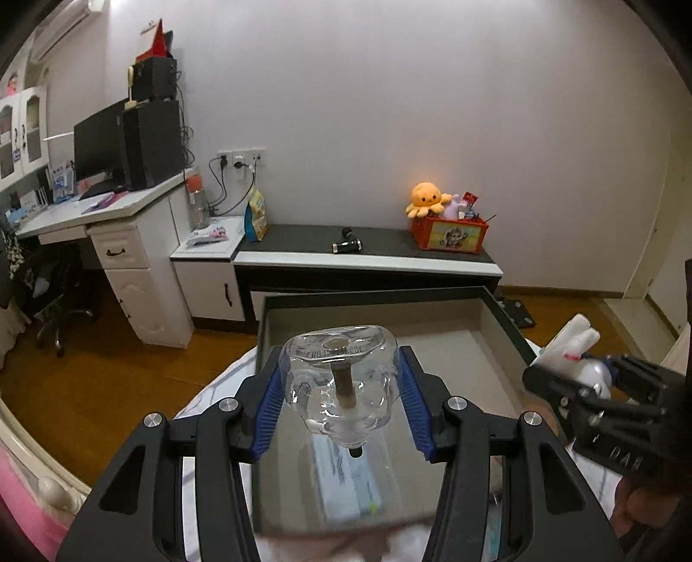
**Give the depth of the point at <331, 221> relative to the camera. Reply in plain English.**
The camera is 52.0 in from the point at <331, 221>.

**If I'm looking through this camera, how far away is the point at <244, 97>? Reply in plain English.**
That's 37.0 in.

**depth of the point at <335, 124>
Reply in plain English.**
The depth is 41.1 in.

**Distance of the point at <248, 160> from the lens? Reply in plain English.**
44.0 in or so.

